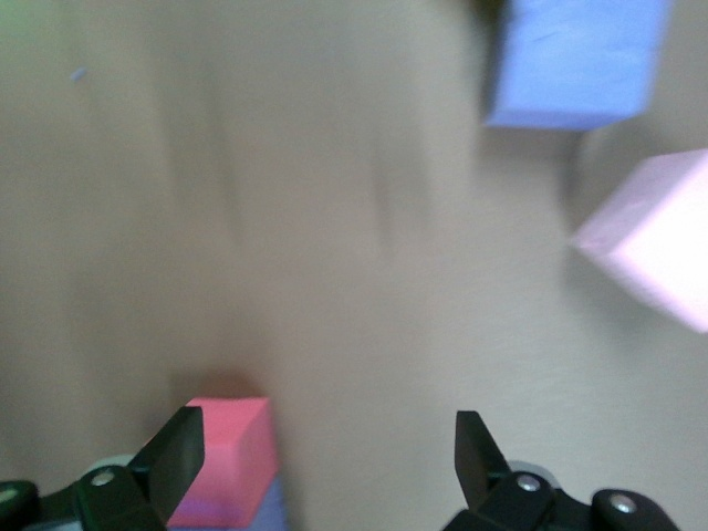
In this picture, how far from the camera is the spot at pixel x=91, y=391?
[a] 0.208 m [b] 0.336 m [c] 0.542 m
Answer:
[b] 0.336 m
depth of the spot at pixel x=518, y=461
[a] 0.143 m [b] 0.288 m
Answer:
[b] 0.288 m
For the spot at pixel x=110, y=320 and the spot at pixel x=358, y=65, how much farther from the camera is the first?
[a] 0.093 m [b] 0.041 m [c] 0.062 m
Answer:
[c] 0.062 m
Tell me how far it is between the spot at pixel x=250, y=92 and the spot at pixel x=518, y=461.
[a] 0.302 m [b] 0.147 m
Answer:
[a] 0.302 m
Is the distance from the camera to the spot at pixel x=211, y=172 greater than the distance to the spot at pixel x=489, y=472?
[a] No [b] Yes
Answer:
[b] Yes
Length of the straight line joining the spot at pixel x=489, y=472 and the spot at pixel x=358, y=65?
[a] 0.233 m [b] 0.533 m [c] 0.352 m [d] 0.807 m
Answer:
[a] 0.233 m
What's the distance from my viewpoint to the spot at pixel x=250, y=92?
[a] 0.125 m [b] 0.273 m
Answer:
[b] 0.273 m
